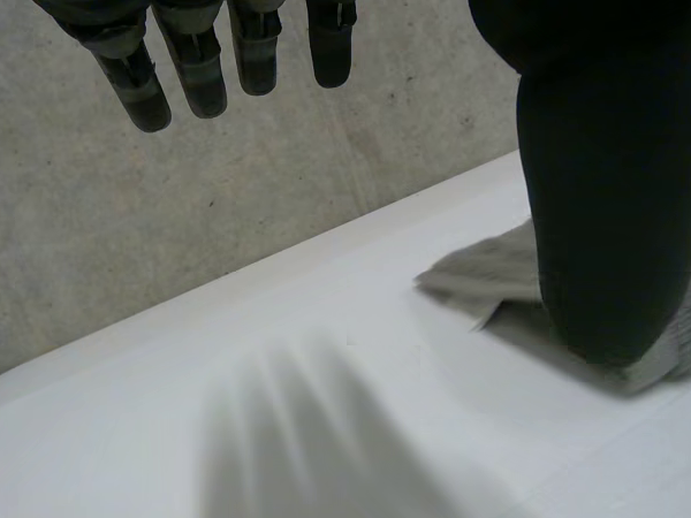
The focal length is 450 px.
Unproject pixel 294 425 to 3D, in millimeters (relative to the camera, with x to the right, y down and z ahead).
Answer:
(-37, 120, 324)

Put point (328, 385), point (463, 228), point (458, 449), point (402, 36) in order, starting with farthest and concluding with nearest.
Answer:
1. point (402, 36)
2. point (463, 228)
3. point (328, 385)
4. point (458, 449)

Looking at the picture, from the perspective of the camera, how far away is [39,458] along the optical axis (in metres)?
0.376

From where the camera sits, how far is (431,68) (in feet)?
2.260

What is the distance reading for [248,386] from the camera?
1.249ft

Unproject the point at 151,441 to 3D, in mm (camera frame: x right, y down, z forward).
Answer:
(-152, 144, 354)

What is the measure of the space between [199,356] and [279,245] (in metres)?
0.238

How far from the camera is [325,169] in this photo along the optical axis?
659 mm

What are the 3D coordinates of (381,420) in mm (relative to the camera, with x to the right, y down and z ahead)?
(24, 109, 304)

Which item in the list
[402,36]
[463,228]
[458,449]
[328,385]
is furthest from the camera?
[402,36]

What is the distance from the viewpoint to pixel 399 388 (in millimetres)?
327

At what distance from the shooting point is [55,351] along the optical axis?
572 mm

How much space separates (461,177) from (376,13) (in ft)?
0.890

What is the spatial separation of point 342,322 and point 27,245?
1.369 feet

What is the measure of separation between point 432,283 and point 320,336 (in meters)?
0.116

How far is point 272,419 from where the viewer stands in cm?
33.6

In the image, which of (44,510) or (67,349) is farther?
(67,349)

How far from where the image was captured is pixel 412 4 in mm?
665

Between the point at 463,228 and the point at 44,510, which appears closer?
the point at 44,510

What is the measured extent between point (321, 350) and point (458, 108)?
492mm

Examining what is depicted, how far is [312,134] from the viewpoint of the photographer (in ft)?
2.118

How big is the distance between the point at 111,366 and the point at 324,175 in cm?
36.9

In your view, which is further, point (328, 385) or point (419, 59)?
point (419, 59)
